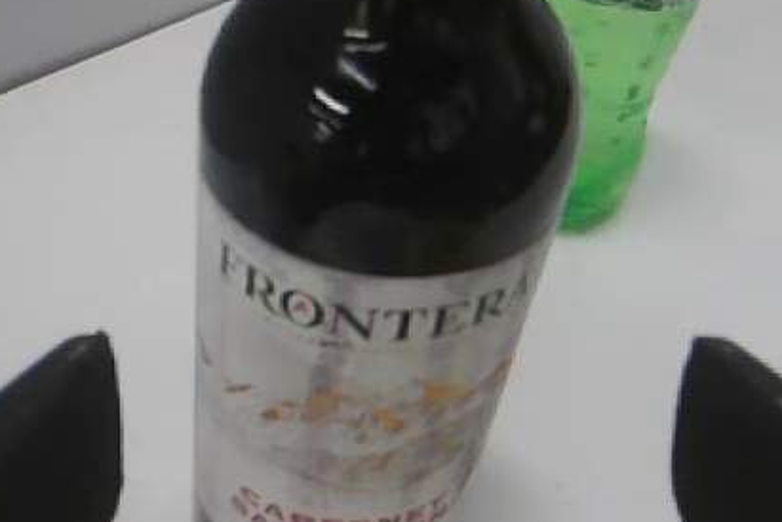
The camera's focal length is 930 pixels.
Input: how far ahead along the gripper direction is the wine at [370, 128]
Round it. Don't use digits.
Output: one centimetre
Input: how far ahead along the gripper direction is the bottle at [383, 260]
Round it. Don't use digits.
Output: one centimetre
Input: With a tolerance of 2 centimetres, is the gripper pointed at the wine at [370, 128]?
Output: no
